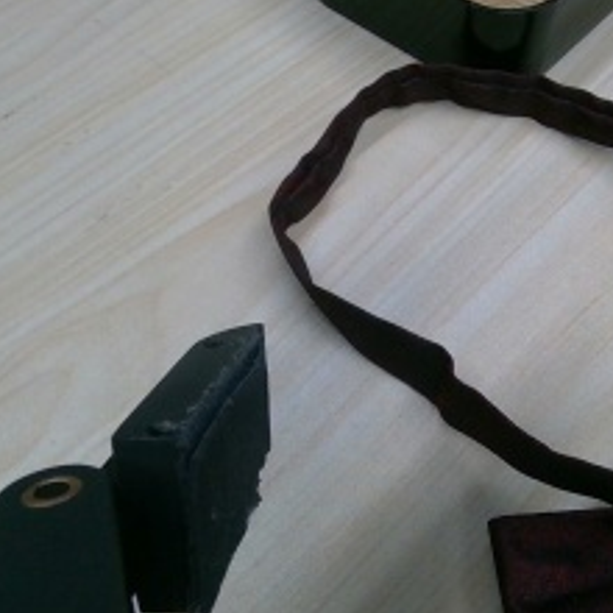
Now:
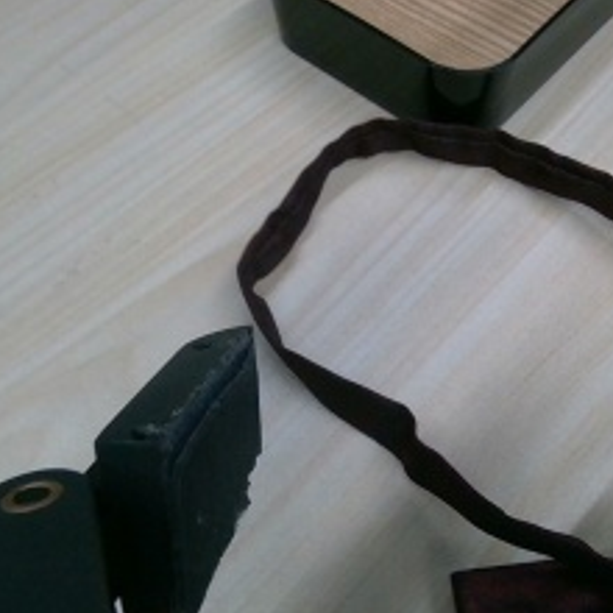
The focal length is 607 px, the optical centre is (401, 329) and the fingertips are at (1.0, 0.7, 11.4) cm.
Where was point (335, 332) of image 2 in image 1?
[368, 277]
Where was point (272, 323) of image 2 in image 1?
[304, 267]
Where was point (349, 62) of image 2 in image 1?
[386, 15]
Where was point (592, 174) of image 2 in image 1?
out of view
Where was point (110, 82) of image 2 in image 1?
[144, 35]
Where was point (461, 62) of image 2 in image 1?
[502, 1]
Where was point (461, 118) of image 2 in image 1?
[500, 65]
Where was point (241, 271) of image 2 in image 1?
[273, 215]
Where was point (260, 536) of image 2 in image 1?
[289, 479]
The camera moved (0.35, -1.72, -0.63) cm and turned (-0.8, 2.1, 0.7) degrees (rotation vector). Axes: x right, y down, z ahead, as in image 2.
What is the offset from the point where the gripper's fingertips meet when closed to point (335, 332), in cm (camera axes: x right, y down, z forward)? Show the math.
In image 1: (368, 277)
Lens distortion: small
With the camera's turn undone = (368, 277) rotated by (0.8, -2.1, -0.7) degrees = (345, 269)
Shift in y = 269 - 332 = -63 px
Pixels from centre = 269 - 329 = -60 px
Depth = (focal length · move down - pixels from centre · move ahead) / shift = (607 · (-1.72) - (-60) · (-0.63)) / (-63) = (-1044.04 - 37.8) / (-63) = -1081.84 / (-63) = 17.2 cm
Right of the camera = (x - centre x) · depth / focal length = (335 - 401) · 17.2 / 607 = -1.9 cm
Down from the camera = (y - centre y) · depth / focal length = (332 - 329) · 17.2 / 607 = 0.1 cm
From the fingertips = (right, down, depth) - fingertips = (-1.9, 0.1, 17.2) - (1.0, 0.7, 11.4) = (-2.9, -0.6, 5.8) cm
Would closing now pinch that exact spot? no
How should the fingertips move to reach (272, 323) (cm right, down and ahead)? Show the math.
In image 1: (304, 267)
Lens distortion: small
With the camera's turn undone = (304, 267) rotated by (0.8, -2.1, -0.7) degrees = (280, 259)
Shift in y = 259 - 323 = -64 px
Pixels from centre = 259 - 329 = -70 px
Depth = (focal length · move down - pixels from centre · move ahead) / shift = (607 · (-1.72) - (-70) · (-0.63)) / (-64) = (-1044.04 - 44.1) / (-64) = -1088.14 / (-64) = 17.0 cm
Right of the camera = (x - centre x) · depth / focal length = (272 - 401) · 17.0 / 607 = -3.6 cm
Down from the camera = (y - centre y) · depth / focal length = (323 - 329) · 17.0 / 607 = -0.2 cm
From the fingertips = (right, down, depth) - fingertips = (-3.6, -0.2, 17.0) - (1.0, 0.7, 11.4) = (-4.6, -0.9, 5.6) cm
Would closing now pinch that exact spot? no
